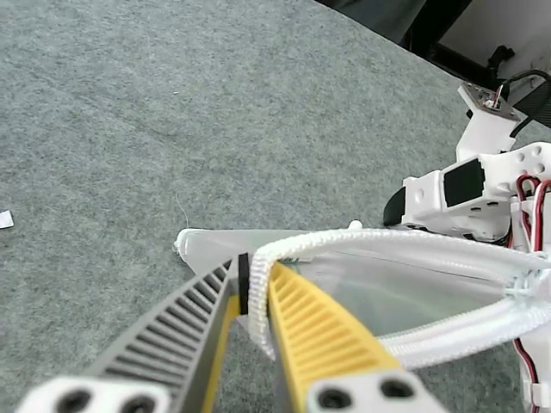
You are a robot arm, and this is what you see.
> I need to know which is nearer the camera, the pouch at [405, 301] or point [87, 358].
the pouch at [405, 301]
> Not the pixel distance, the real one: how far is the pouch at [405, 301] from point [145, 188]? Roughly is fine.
about 9 inches
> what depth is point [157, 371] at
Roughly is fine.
about 3 inches
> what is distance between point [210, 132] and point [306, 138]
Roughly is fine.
about 4 inches
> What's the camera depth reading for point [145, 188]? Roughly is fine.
about 12 inches
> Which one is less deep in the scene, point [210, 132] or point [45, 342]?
point [45, 342]
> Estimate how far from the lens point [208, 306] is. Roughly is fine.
about 4 inches
